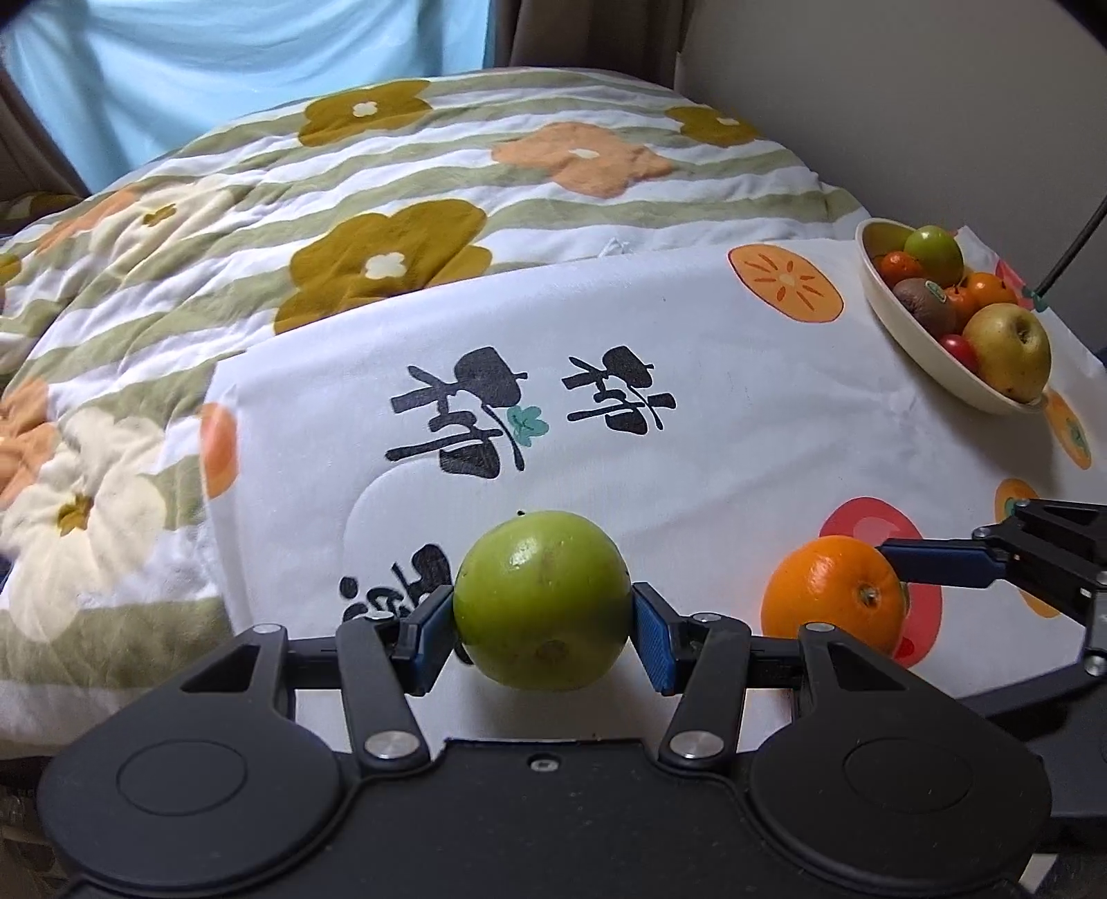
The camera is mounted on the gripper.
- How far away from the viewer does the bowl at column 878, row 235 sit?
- 0.306 meters
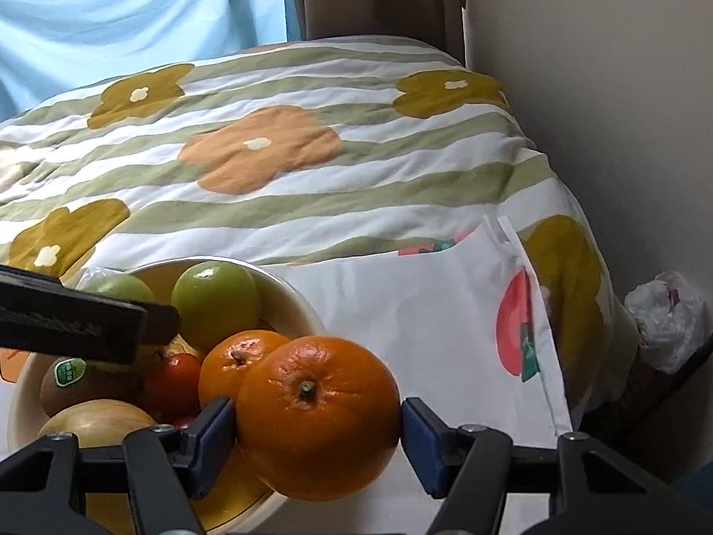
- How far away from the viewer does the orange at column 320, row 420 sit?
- 0.120 meters
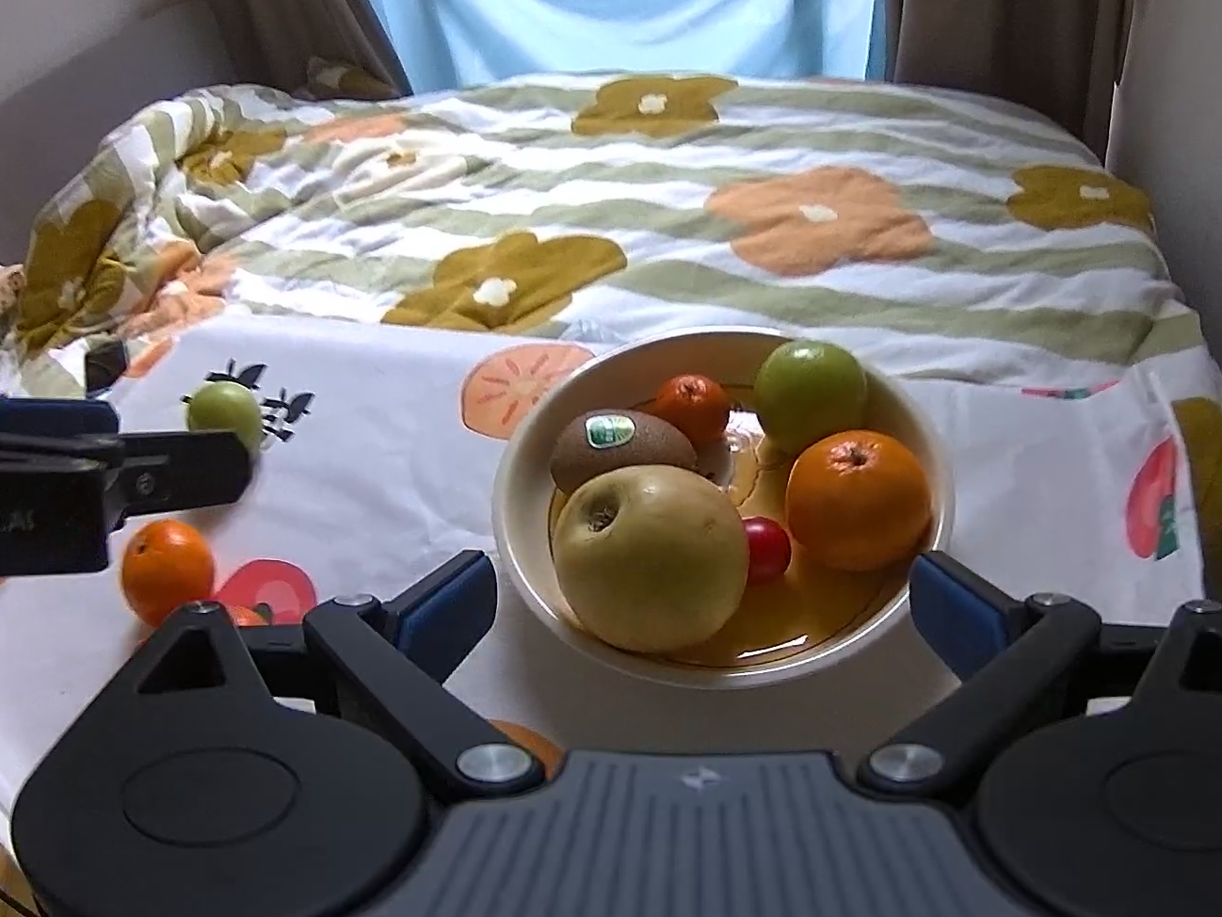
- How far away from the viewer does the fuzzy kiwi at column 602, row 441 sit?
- 0.298 meters
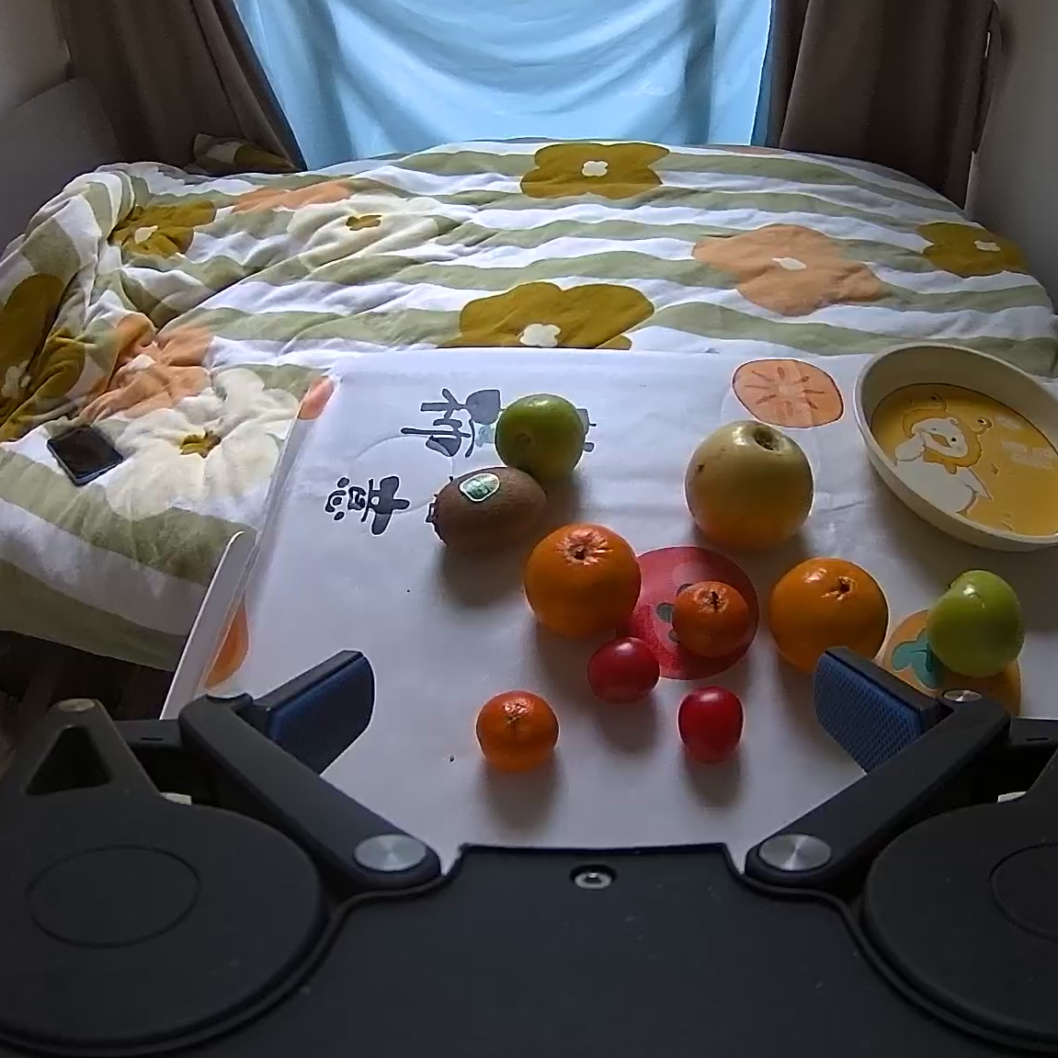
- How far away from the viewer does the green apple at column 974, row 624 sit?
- 0.295 meters
